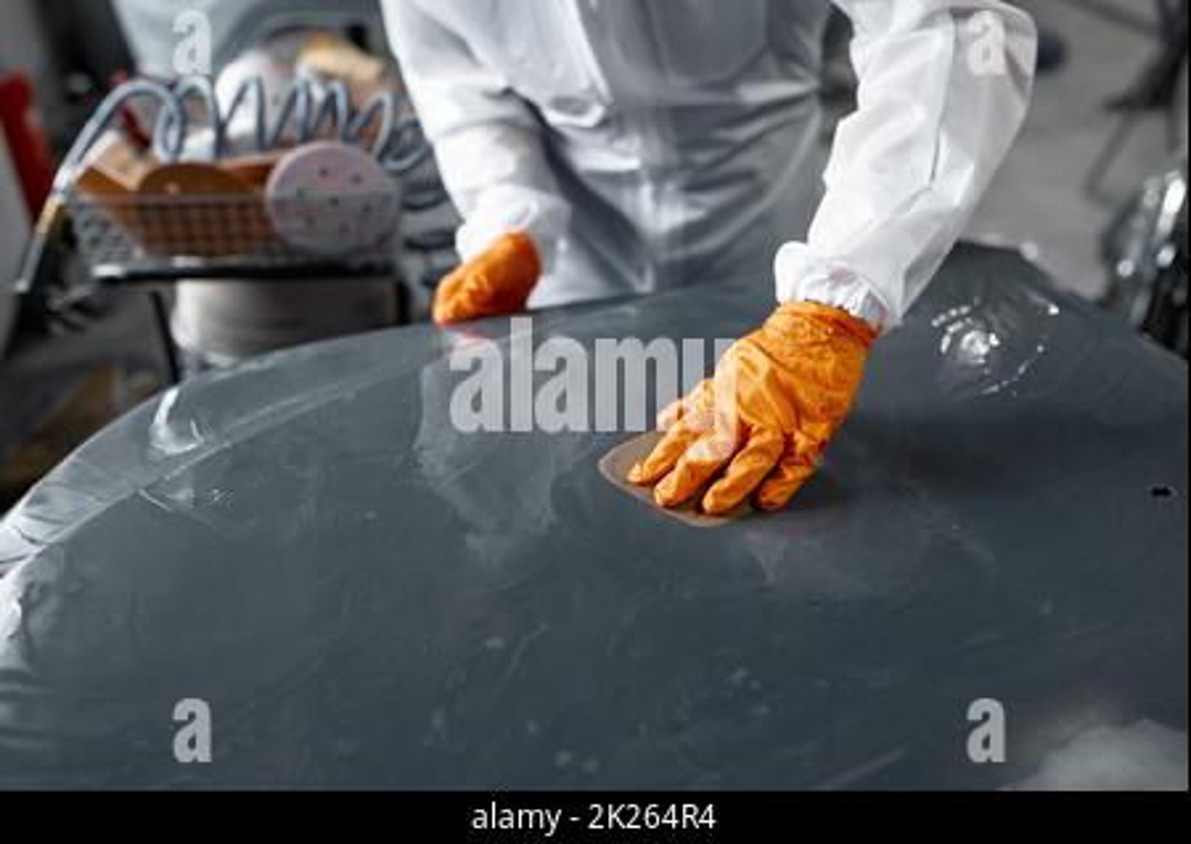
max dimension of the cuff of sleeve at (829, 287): 0.1 meters
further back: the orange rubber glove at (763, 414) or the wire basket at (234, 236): the wire basket
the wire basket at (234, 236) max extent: 0.3 meters
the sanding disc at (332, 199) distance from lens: 1.8 meters
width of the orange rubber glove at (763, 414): 0.1 meters
